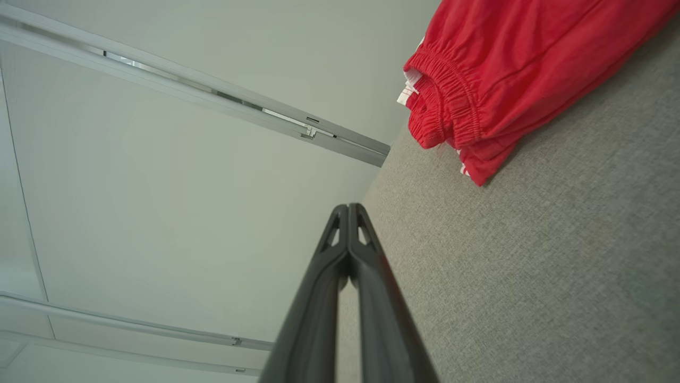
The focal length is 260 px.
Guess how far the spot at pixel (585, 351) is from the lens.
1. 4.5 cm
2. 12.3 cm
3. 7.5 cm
2
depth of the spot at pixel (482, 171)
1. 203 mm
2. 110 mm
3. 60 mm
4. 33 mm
1
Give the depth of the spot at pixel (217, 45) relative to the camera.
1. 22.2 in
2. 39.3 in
1
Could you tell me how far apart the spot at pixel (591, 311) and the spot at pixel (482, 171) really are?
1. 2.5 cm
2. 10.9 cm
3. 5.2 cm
2
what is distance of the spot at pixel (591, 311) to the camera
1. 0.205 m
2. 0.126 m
2
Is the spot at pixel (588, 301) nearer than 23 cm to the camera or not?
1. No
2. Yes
2
